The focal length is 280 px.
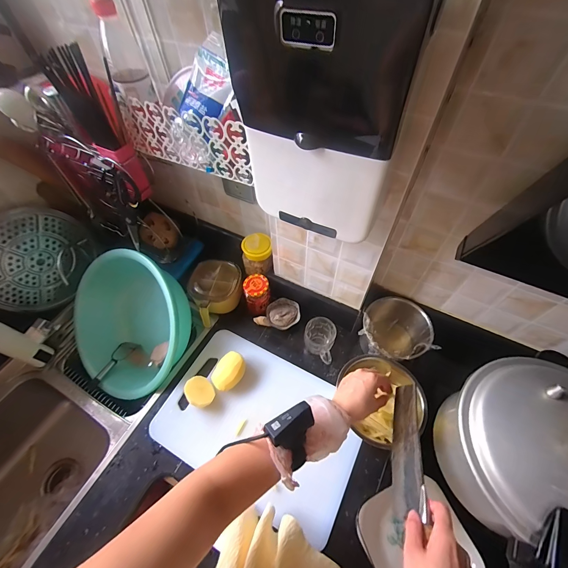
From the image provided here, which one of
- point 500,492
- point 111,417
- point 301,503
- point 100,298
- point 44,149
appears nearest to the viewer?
point 500,492

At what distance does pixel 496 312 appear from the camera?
0.602 meters

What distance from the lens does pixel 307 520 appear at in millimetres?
545

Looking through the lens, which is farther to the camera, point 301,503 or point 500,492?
point 301,503

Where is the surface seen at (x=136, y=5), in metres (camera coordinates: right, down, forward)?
(-0.245, -0.464, 0.471)

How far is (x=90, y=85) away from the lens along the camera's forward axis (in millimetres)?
507

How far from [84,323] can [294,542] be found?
0.768 metres

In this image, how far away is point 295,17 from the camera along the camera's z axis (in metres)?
0.238

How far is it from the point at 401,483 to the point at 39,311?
959 mm

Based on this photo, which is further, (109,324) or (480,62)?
(109,324)

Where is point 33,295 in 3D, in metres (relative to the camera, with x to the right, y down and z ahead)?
(-0.667, 0.030, 0.753)

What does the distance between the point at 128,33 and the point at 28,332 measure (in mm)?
706

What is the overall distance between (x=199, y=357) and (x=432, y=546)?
1.889 feet

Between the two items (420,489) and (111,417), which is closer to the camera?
(420,489)

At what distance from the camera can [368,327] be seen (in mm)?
658

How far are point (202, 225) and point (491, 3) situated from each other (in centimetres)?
72.9

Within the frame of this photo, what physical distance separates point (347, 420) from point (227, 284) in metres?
0.484

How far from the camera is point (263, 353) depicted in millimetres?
716

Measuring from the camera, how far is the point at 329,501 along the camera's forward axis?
560 millimetres

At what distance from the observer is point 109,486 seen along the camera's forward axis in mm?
593

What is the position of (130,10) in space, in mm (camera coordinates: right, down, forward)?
(-262, -467, 482)

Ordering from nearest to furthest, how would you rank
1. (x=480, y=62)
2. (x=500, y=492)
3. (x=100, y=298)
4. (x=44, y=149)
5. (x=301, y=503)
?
(x=480, y=62), (x=500, y=492), (x=301, y=503), (x=44, y=149), (x=100, y=298)

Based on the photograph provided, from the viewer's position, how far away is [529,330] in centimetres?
60.0
